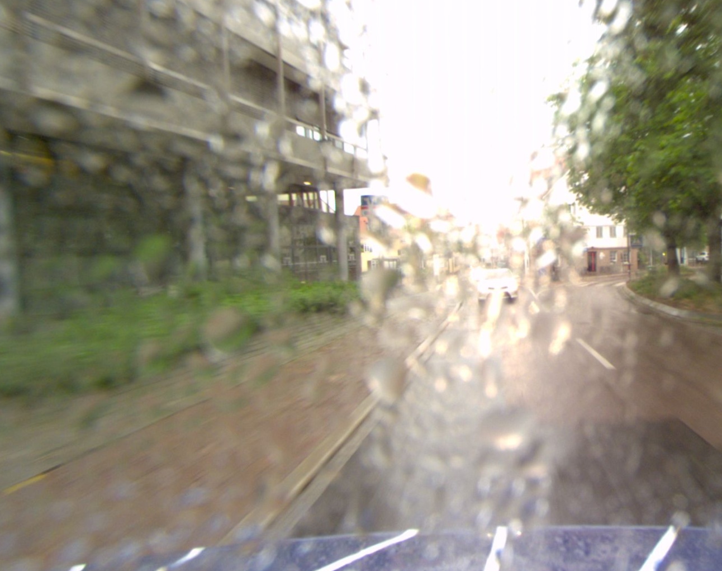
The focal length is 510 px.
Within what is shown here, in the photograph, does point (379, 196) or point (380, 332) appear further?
point (379, 196)

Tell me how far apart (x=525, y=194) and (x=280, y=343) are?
190 ft

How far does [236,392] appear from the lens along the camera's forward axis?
7.41 meters

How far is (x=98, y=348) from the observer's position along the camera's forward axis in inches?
265

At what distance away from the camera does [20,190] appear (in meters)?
14.9

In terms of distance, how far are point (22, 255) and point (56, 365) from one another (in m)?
10.3

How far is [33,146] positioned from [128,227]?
2.89 meters

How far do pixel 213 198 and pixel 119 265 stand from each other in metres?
4.58

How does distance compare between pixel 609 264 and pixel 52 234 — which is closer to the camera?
pixel 52 234

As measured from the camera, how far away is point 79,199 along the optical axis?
16098 millimetres

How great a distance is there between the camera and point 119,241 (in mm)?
17404

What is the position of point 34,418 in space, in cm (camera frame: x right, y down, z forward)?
(-280, 121, 575)

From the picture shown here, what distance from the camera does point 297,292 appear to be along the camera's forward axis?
14022 millimetres

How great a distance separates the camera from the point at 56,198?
15.6 meters

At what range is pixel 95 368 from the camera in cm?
615

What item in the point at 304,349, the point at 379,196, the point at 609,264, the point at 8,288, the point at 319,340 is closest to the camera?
the point at 304,349

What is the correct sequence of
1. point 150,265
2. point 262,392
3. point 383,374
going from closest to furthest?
point 262,392, point 383,374, point 150,265

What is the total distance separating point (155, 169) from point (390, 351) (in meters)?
13.1

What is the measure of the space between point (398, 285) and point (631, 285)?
12.3 meters

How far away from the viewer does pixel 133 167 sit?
60.7ft

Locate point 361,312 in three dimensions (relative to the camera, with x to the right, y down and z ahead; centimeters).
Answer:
(21, 75, 1490)

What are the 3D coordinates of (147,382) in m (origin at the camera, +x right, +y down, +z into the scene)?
(-2.36, 1.15, 7.10)

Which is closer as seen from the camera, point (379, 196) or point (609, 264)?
point (379, 196)
